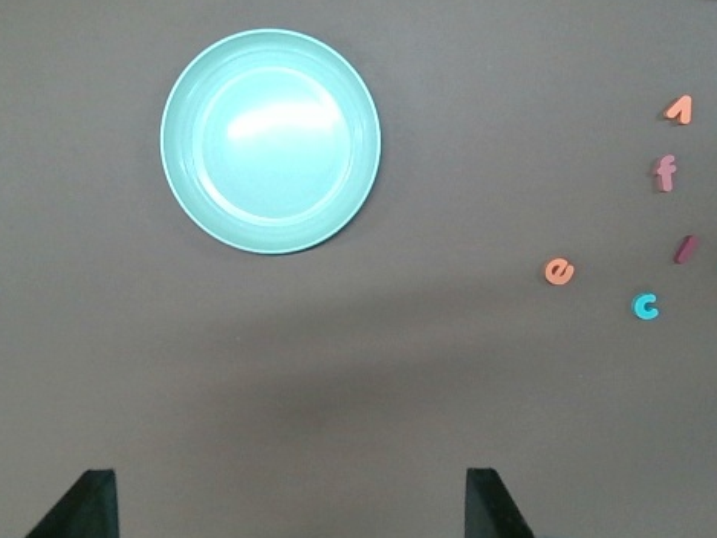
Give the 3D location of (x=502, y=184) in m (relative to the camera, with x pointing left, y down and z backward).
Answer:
(-0.133, -0.079, -0.558)

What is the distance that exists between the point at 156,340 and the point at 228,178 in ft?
0.570

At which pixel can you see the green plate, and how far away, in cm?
(272,141), 53.7 cm

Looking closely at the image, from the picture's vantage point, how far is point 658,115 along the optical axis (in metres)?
0.553

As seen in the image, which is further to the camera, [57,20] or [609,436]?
[609,436]

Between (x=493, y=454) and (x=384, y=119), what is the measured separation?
0.345 metres

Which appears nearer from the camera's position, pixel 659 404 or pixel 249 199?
pixel 249 199

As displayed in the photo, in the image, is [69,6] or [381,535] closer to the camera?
[69,6]

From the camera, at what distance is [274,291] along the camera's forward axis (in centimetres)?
56.6

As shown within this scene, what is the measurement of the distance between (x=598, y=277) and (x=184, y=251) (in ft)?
1.299

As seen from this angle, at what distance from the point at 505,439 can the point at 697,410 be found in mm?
192

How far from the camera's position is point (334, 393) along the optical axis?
22.99 inches

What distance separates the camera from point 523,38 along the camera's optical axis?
538mm

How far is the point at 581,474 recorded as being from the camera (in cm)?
60.6

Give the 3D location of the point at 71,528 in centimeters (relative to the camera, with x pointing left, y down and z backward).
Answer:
(6.0, 5.4, -12.1)

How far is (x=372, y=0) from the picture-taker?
0.528 m

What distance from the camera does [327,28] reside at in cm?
53.0

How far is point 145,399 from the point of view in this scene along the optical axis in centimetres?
57.8
